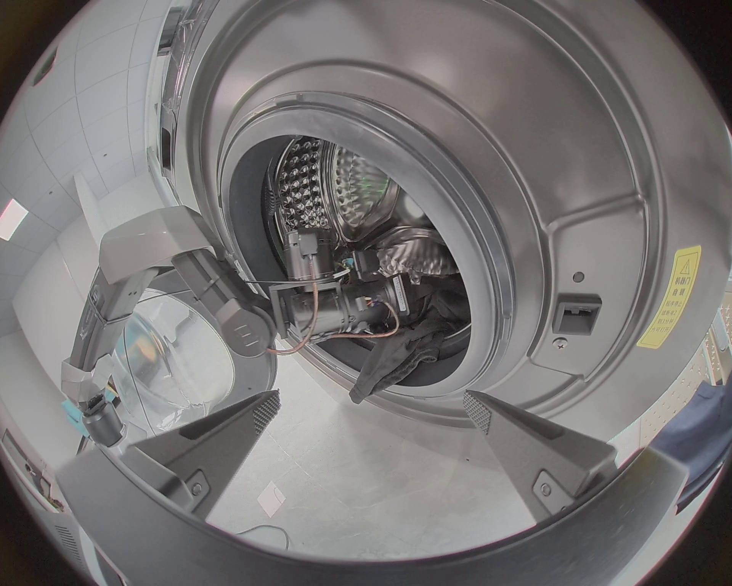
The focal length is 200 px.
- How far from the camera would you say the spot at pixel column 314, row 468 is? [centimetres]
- 43.5 cm
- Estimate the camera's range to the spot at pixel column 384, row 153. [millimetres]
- 73 mm
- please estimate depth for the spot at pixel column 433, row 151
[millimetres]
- 65 mm
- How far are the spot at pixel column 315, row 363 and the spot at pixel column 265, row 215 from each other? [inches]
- 11.1 in
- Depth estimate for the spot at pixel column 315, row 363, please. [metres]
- 0.375 m
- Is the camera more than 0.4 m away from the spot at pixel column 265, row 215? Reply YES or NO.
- NO
